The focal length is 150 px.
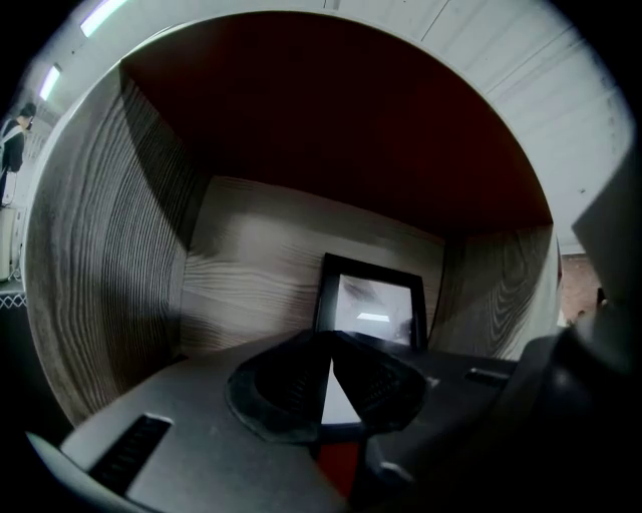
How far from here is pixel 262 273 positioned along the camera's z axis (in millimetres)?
136

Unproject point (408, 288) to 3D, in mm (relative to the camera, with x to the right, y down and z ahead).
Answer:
(89, 32, 139)

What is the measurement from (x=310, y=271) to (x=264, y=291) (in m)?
0.048

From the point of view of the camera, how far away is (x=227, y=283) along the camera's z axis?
5.13 inches

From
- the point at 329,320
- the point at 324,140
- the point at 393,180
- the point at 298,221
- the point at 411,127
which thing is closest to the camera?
the point at 411,127

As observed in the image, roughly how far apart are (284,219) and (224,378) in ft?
0.620

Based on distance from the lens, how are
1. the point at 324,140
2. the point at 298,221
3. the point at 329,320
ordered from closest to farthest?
the point at 324,140, the point at 329,320, the point at 298,221

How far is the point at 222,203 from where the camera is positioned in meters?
0.132

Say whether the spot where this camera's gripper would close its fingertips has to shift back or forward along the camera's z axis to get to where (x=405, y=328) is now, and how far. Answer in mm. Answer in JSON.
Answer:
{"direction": "forward", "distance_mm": 25}

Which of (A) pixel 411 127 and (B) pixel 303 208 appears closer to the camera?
(A) pixel 411 127

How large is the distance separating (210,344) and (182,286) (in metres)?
0.066

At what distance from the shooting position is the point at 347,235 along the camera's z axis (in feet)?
0.493

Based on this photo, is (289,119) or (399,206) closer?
(289,119)

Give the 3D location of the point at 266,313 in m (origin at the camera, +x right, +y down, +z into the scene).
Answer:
(-0.052, 0.054, 0.135)

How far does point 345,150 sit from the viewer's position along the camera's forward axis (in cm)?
8.3

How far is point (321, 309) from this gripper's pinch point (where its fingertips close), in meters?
0.017

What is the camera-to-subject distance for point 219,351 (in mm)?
124

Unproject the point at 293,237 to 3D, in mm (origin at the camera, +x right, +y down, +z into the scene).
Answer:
(-26, -18, 142)

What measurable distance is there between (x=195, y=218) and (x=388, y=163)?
176mm

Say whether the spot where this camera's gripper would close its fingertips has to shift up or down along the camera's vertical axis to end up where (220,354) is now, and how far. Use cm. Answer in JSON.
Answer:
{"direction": "down", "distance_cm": 4.9}

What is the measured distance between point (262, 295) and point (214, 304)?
5.1cm

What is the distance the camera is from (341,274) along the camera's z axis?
131 mm

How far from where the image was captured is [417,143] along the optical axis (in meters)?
0.062

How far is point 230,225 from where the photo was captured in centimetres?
13.3

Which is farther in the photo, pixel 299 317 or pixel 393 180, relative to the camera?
pixel 299 317

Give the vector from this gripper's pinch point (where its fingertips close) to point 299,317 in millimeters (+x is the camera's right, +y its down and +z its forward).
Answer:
(-29, 5, 29)

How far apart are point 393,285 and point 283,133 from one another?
0.152 metres
